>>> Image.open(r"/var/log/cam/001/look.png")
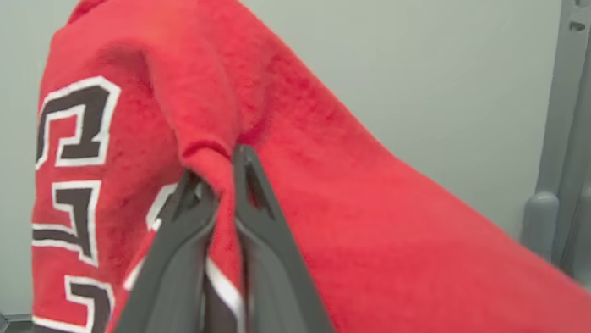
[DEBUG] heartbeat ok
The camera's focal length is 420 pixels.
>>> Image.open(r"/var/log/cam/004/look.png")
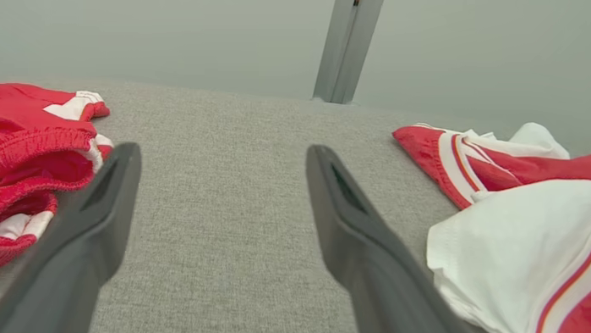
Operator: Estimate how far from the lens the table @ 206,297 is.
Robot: 0.223 m
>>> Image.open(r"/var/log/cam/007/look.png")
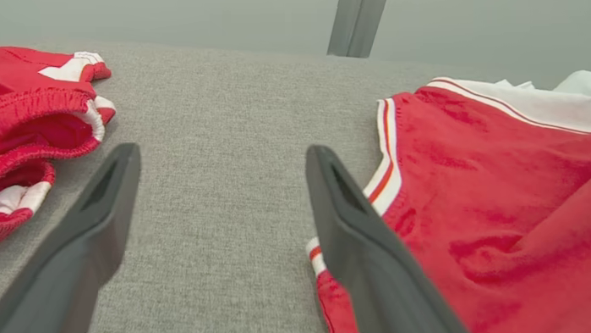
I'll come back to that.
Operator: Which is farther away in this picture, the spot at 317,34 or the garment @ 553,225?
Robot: the spot at 317,34
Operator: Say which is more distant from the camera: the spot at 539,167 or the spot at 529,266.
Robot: the spot at 539,167
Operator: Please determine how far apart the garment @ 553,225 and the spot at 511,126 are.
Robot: 0.123 m
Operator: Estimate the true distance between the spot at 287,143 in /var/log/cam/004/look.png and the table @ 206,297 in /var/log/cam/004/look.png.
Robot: 0.172 m
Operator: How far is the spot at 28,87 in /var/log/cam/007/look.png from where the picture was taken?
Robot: 0.201 m
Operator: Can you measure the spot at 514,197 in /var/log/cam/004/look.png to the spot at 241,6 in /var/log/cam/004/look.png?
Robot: 0.520 m
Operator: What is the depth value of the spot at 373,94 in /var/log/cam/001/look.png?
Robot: 0.503 m
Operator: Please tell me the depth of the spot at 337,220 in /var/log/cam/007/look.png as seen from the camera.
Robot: 0.087 m
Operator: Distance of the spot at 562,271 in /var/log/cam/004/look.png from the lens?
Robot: 0.262 m
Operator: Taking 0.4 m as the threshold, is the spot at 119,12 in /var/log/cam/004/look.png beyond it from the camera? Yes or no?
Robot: yes
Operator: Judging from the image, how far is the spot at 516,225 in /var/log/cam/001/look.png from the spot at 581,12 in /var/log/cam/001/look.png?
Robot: 0.286 m
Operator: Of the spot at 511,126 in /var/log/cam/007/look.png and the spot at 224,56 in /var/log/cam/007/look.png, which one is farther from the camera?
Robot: the spot at 224,56 in /var/log/cam/007/look.png
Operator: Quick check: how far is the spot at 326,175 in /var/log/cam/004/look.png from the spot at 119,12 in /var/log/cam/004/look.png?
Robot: 0.668 m
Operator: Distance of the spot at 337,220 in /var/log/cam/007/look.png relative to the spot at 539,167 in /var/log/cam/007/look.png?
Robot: 0.252 m
